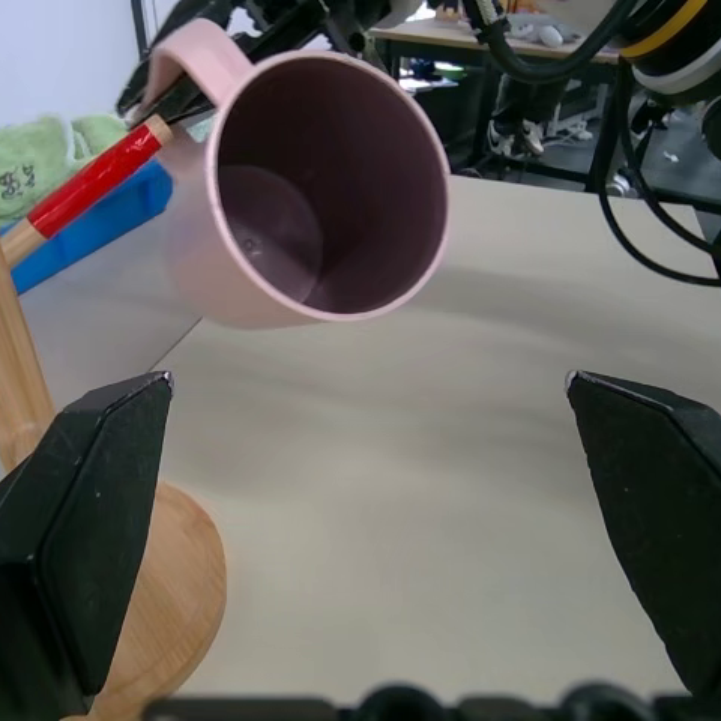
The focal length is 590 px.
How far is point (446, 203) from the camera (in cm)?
18.9
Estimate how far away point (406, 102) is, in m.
0.185
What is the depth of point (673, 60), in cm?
27.6
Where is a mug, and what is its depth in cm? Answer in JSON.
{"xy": [304, 217], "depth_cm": 22.6}
